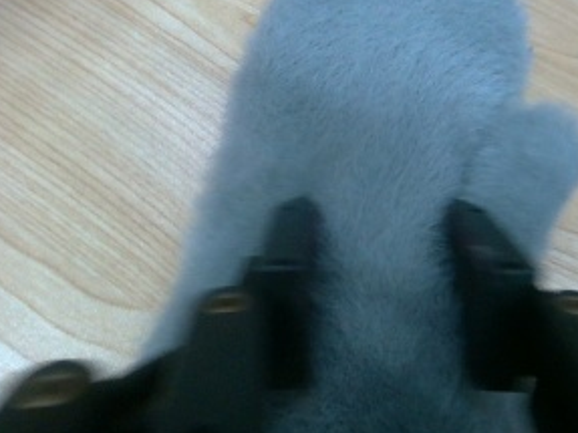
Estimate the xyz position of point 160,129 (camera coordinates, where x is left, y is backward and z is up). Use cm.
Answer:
(3.8, -13.4, 2.6)

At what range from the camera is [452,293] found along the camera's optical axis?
0.090 m

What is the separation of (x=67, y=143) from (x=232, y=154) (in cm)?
5.5

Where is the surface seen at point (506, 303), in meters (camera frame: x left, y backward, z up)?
(-0.036, -0.069, -0.014)

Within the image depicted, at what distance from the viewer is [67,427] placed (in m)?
0.051

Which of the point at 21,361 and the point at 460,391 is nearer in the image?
the point at 460,391

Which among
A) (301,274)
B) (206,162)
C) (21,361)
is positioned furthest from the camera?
(206,162)

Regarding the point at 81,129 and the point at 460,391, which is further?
the point at 81,129

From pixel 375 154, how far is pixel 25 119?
103 millimetres

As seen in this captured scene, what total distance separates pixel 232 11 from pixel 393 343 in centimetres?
12.2

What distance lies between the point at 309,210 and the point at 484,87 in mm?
52

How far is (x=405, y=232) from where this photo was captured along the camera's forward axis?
3.71 inches

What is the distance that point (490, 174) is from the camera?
9.6 centimetres

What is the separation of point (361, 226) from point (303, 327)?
0.101ft

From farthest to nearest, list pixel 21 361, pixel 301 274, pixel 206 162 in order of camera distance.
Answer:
pixel 206 162
pixel 21 361
pixel 301 274

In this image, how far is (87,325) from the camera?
0.113m

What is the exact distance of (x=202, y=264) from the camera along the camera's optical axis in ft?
0.335

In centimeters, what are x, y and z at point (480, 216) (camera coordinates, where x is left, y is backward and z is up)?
(-4.0, -8.8, 0.0)

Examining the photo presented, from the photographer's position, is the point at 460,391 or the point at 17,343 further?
the point at 17,343

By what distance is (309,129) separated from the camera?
0.104m

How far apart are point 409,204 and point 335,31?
50 mm

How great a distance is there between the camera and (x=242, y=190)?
10.3 centimetres

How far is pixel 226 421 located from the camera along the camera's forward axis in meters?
0.048
